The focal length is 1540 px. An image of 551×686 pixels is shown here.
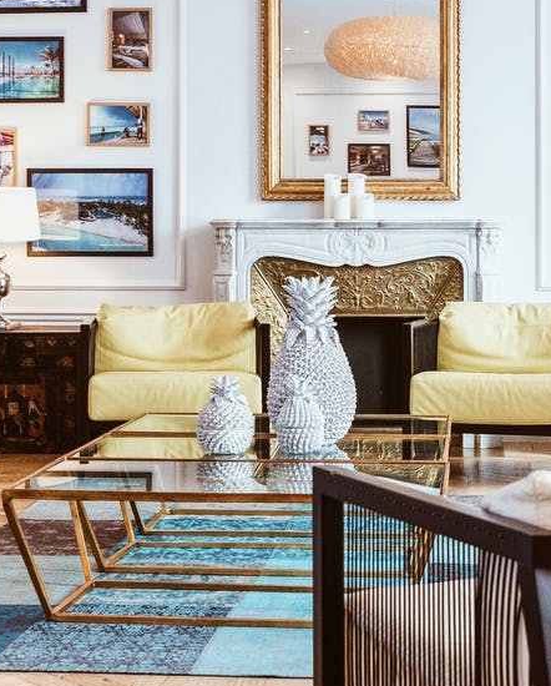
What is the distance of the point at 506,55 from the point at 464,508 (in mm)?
6147

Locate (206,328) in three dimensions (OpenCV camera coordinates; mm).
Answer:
(-321, -67, 7113)

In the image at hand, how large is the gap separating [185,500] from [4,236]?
359 centimetres

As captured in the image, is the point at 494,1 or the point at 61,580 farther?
the point at 494,1

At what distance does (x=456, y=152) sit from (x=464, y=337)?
43.0 inches

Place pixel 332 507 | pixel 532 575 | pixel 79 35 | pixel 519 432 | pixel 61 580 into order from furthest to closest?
pixel 79 35
pixel 519 432
pixel 61 580
pixel 332 507
pixel 532 575

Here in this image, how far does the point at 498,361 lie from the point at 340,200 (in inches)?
45.5

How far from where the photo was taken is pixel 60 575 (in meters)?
4.62

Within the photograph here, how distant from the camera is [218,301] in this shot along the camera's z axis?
7605 millimetres

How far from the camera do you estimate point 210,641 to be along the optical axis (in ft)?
12.6

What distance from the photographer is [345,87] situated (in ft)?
25.3

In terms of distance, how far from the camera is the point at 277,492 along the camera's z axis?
3.92 metres

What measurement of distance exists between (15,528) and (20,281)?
3994 millimetres

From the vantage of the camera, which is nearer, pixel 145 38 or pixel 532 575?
pixel 532 575

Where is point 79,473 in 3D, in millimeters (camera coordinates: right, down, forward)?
(-534, 355, 4156)

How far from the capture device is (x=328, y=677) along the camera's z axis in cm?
234

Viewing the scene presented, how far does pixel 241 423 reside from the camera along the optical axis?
455 centimetres

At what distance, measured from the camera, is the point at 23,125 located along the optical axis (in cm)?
780

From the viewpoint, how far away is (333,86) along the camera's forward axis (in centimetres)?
772

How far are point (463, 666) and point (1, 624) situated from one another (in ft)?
7.51

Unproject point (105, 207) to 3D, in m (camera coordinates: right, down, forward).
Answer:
(-0.87, -0.69, 7.80)

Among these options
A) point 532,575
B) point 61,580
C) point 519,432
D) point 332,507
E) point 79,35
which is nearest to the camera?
point 532,575
